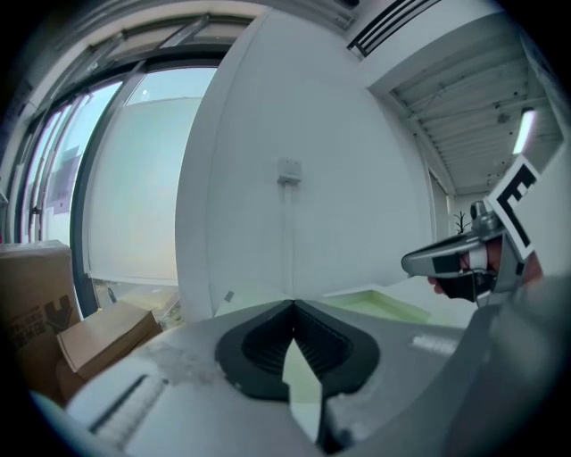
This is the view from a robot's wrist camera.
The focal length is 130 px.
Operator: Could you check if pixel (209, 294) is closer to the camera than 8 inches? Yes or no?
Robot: No
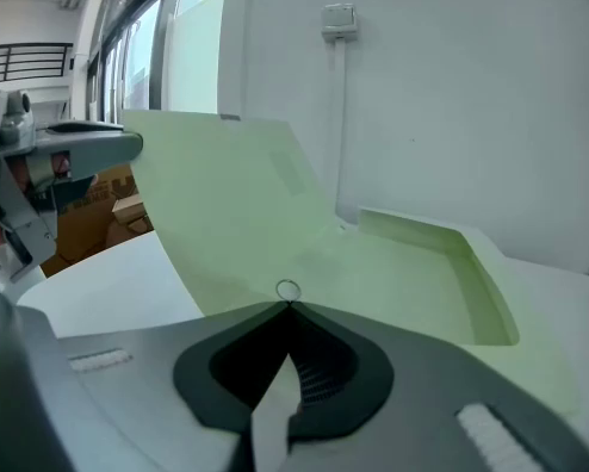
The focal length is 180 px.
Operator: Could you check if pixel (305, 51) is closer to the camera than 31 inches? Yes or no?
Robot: Yes
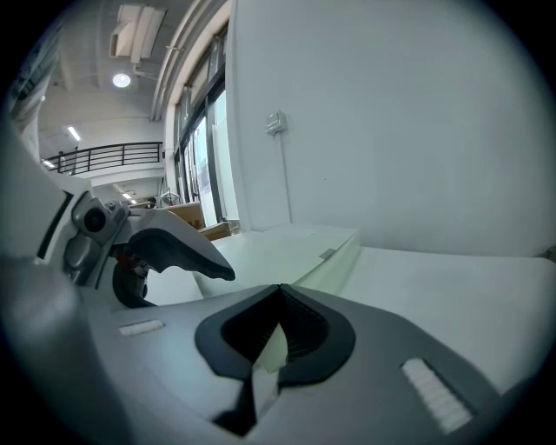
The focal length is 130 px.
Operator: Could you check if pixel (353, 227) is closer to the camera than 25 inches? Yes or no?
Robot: Yes
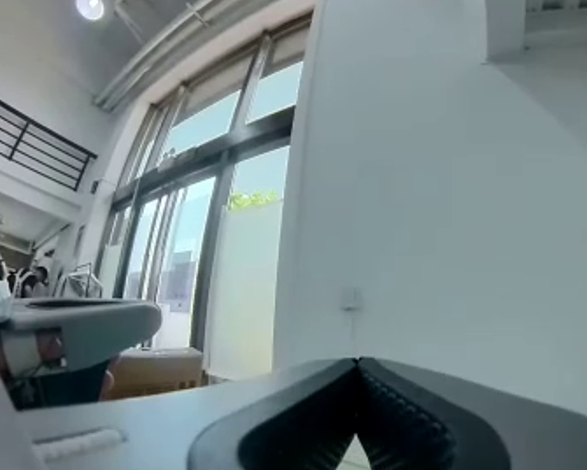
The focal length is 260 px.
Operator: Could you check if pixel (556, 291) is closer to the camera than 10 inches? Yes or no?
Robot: No
